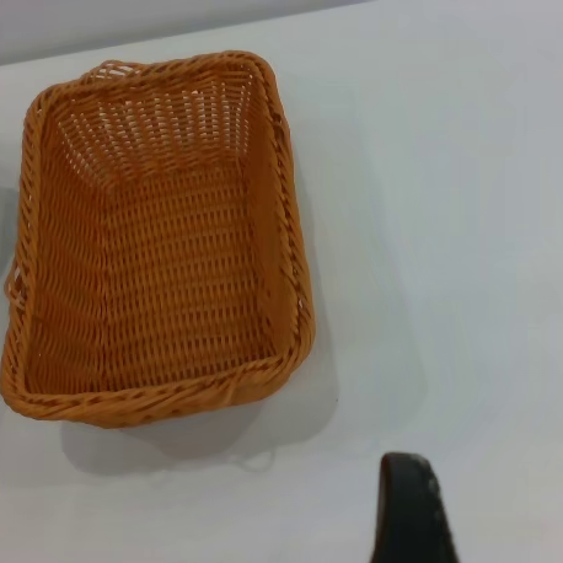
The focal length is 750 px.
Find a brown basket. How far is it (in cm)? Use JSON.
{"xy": [151, 240], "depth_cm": 58.8}
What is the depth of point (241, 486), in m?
0.48
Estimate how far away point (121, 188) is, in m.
0.62
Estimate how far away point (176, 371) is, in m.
0.52
